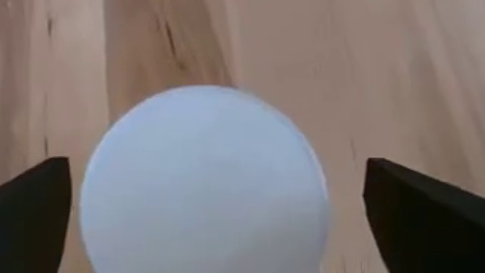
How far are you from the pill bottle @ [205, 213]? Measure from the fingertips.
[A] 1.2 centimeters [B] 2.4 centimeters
[B] 2.4 centimeters
